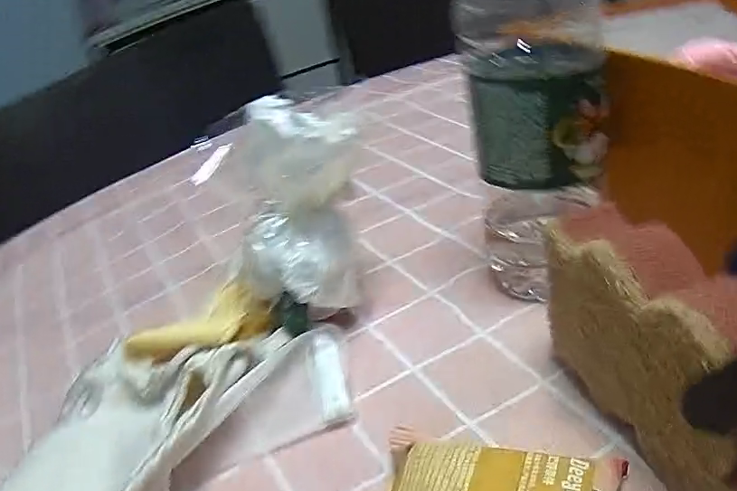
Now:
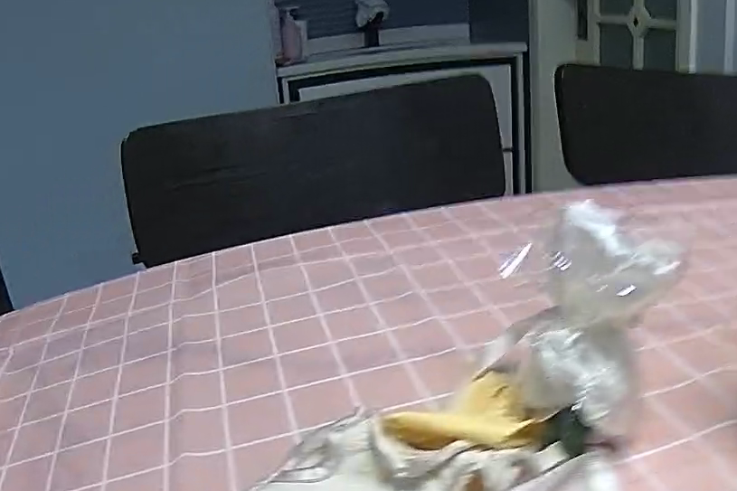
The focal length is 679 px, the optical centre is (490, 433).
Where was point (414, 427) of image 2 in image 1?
[146, 345]
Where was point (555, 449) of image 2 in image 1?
[280, 334]
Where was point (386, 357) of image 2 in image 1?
[156, 288]
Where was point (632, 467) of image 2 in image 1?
[368, 334]
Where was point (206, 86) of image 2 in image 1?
[22, 73]
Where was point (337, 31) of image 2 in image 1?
out of view
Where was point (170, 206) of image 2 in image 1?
out of view
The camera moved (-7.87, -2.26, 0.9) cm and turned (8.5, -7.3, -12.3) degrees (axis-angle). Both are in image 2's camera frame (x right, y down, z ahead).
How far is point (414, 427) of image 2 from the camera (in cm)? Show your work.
Match in image 1: (146, 345)
Lens distortion: too large to triangulate
Depth ≈ 29.1 cm
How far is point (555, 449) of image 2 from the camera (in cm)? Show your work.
Match in image 1: (280, 334)
Lens distortion: too large to triangulate
Depth ≈ 29.8 cm
